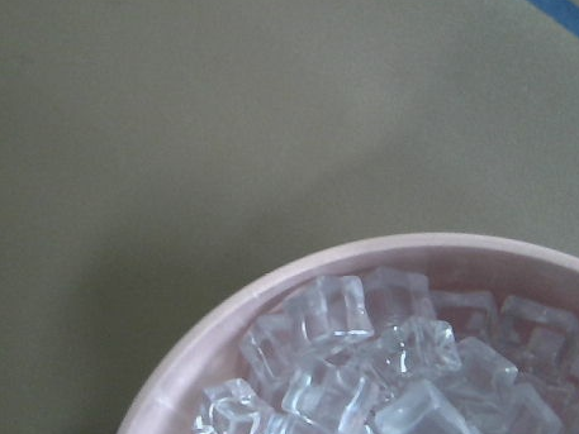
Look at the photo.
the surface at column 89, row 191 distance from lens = 10.5 in
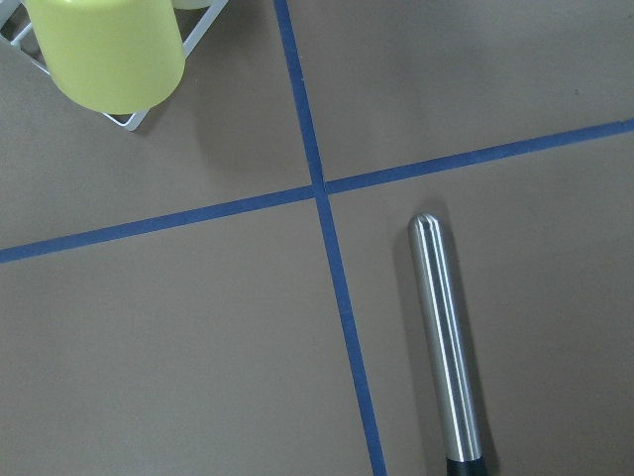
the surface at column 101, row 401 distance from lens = 13.4 in
